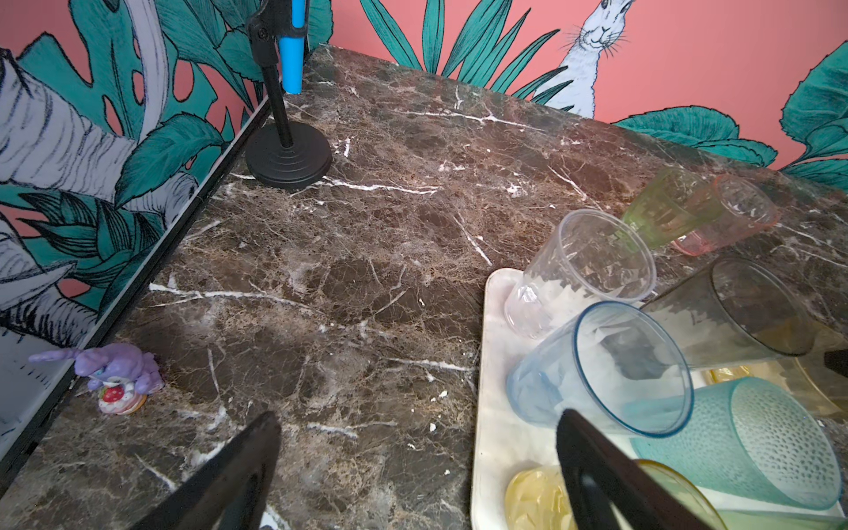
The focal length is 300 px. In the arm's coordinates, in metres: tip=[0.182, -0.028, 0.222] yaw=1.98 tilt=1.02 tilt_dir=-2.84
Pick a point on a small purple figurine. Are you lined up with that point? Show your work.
Small purple figurine: pixel (122, 370)
Where the gripper would land, going straight down: (372, 443)
Error right in the picture ≈ -0.201 m
Error up in the picture ≈ 0.047 m
Picture right, in the arm's axes = (cos(yaw), sin(yaw)) = (cos(1.98), sin(1.98)) = (-0.398, 0.917)
Picture up, in the arm's axes = (-sin(yaw), cos(yaw)) = (-0.917, -0.398)
Move = error right × picture right + error up × picture up = -0.201 × (-0.398, 0.917) + 0.047 × (-0.917, -0.398) = (0.037, -0.203) m
Goal = tip + move = (0.182, -0.028) + (0.037, -0.203) = (0.219, -0.231) m
Distance to move = √(0.037² + (-0.203)²) = 0.206 m
Lined up (within 0.02 m)? 0.206 ≥ 0.02, so no
